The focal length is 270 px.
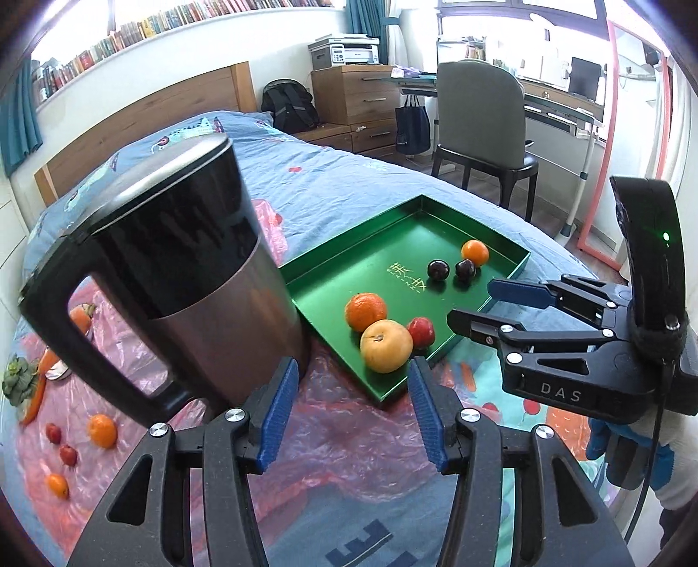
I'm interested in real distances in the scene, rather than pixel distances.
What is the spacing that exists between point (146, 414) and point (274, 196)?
54.5 cm

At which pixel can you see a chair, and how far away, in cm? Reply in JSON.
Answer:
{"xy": [480, 127], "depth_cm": 84.2}

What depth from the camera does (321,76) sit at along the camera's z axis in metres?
1.368

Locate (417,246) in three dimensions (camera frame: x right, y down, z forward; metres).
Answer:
(0.103, -0.074, 0.394)

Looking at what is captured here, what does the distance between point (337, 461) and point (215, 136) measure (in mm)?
270

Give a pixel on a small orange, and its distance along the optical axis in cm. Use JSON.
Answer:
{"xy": [475, 252], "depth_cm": 33.3}

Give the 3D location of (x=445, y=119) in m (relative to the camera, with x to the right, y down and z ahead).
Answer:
(0.421, -0.775, 0.945)

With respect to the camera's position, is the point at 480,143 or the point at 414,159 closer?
the point at 480,143

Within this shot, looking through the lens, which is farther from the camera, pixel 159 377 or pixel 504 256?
pixel 504 256

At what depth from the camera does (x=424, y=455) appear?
0.191 meters

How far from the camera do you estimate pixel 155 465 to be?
48 mm

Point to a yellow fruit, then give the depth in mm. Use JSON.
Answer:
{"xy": [385, 345], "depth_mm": 242}

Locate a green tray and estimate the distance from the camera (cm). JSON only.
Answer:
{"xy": [331, 271], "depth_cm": 37.7}

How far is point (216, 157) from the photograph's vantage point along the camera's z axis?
12.3cm

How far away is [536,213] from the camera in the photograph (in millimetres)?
1352

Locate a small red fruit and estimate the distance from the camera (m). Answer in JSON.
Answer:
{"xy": [421, 331], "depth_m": 0.263}

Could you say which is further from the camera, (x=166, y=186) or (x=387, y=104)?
(x=387, y=104)

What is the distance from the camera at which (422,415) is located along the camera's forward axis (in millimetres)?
90

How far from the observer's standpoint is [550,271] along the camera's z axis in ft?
1.052

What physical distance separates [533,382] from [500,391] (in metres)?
0.164

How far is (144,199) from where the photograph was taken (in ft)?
0.317

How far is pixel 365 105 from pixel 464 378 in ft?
5.879
